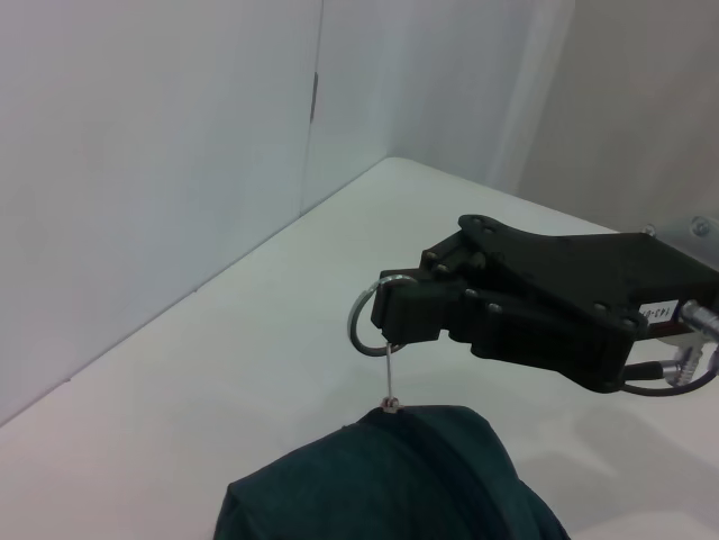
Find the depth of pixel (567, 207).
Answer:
148.2 centimetres.
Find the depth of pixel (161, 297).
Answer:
52.2 centimetres.
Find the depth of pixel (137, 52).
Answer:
39.4 centimetres.
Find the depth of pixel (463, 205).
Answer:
76.2 centimetres.
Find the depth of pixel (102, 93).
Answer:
38.5 centimetres.
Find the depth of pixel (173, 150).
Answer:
46.0 centimetres.
